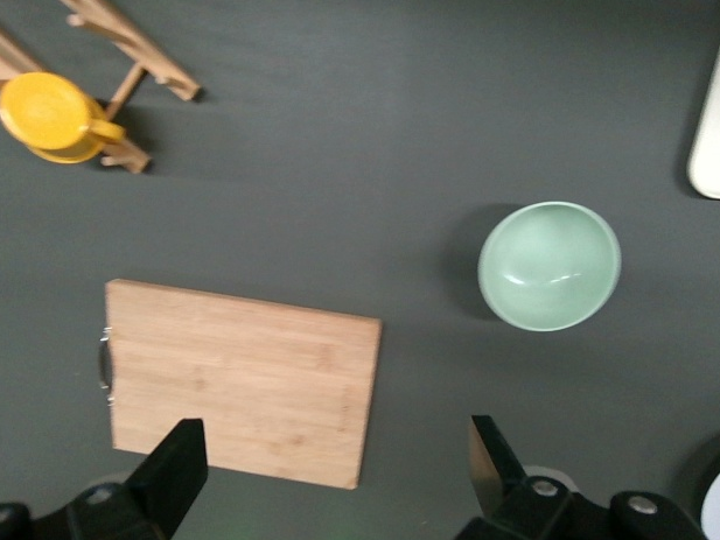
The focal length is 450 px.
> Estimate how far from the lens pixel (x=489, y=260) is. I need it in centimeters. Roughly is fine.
About 48 centimeters.
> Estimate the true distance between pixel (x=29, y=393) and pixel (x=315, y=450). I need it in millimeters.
About 396 millimeters.
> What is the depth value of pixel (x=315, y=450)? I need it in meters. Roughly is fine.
About 0.58 meters.
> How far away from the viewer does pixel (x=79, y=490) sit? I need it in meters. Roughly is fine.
About 0.65 meters.
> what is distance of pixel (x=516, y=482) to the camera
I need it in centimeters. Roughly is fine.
About 11 centimeters.
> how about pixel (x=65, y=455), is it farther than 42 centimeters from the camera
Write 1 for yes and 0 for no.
1
